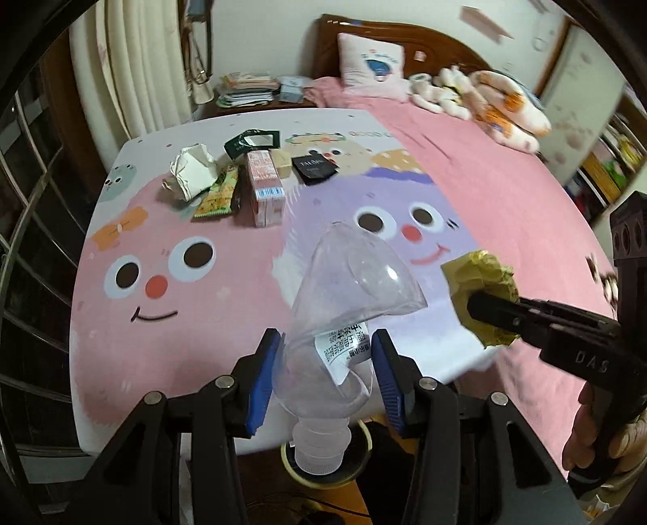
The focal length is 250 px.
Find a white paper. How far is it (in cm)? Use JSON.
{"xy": [356, 339], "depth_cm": 10.8}
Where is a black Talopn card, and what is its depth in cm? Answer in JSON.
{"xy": [315, 168], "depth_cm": 38.9}
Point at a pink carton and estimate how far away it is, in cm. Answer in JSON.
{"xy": [268, 196], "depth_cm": 28.7}
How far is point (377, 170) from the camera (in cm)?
43.2
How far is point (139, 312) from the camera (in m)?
0.242
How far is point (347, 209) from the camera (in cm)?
36.7
